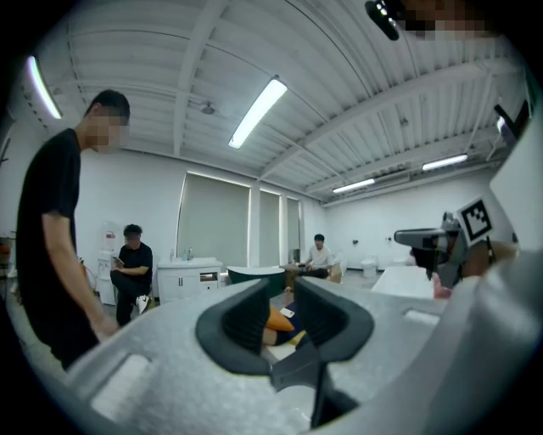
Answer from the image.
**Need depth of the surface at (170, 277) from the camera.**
~1.41 metres

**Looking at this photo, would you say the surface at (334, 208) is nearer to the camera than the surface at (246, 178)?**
No

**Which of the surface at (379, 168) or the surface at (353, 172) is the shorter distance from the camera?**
The surface at (379, 168)

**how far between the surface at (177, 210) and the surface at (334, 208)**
~4.81 metres

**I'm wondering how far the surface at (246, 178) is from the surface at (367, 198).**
~3.87 metres

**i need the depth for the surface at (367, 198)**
~3.78 metres

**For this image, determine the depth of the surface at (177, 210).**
~2.07 metres

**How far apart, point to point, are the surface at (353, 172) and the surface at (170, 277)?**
~4.17 metres

